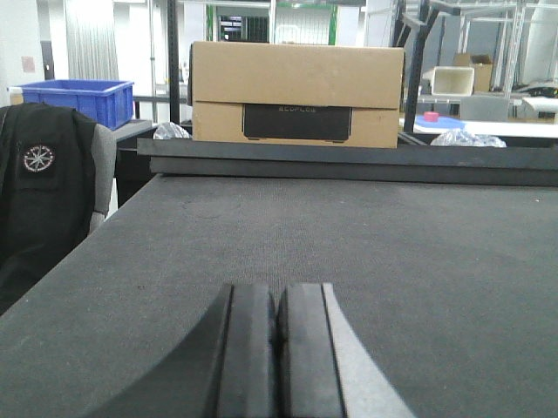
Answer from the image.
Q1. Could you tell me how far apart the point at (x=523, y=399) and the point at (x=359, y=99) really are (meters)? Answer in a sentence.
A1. In the real scene, the point at (x=523, y=399) and the point at (x=359, y=99) are separated by 0.696 m, point to point.

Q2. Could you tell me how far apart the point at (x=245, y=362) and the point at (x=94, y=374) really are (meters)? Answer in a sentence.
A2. In the real scene, the point at (x=245, y=362) and the point at (x=94, y=374) are separated by 0.322 m, point to point.

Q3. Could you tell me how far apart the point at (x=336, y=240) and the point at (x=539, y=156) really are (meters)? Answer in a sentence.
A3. In the real scene, the point at (x=336, y=240) and the point at (x=539, y=156) are separated by 0.593 m, point to point.

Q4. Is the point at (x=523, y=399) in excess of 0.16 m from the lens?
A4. yes

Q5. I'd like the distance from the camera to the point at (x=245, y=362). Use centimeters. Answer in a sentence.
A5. From where the picture was taken, the point at (x=245, y=362) is about 7.9 cm away.

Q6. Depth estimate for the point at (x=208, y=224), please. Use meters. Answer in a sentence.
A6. From where the picture was taken, the point at (x=208, y=224) is about 0.668 m away.

